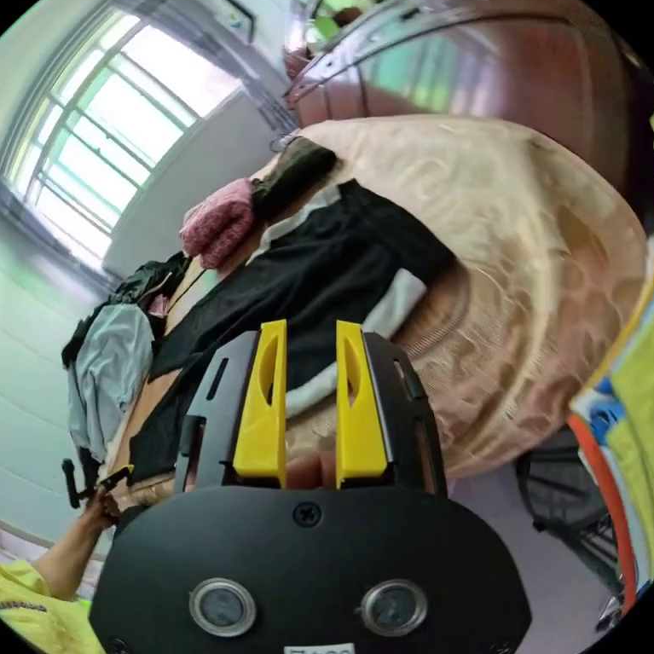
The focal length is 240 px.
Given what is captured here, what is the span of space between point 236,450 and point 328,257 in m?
0.389

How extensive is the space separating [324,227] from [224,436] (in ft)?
1.686

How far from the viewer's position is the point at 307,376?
333 millimetres

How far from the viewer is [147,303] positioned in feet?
3.675

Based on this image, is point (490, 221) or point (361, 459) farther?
point (490, 221)

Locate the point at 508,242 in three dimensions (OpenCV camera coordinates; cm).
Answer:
(22.5, -10.4, 23.6)

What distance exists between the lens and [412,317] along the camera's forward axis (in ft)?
0.937

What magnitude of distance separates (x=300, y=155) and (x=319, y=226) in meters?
0.465

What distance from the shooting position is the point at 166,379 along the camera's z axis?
70.1 centimetres

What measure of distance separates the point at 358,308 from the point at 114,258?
3655mm

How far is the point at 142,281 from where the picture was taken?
1145mm

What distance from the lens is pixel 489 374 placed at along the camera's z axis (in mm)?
226

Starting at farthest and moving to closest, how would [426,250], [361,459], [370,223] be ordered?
[370,223]
[426,250]
[361,459]

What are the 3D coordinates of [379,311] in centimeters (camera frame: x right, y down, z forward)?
(6.7, -1.9, 29.7)

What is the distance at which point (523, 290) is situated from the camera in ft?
0.713

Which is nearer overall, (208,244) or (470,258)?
(470,258)

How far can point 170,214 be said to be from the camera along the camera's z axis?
227.7 centimetres

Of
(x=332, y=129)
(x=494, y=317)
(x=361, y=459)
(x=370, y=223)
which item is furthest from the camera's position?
(x=332, y=129)

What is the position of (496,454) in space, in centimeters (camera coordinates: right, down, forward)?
(19.8, 14.3, 21.2)

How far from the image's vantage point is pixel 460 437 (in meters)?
0.244

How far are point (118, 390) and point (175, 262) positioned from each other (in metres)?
0.911

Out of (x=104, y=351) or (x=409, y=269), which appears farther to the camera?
(x=104, y=351)

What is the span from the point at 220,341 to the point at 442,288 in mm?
440
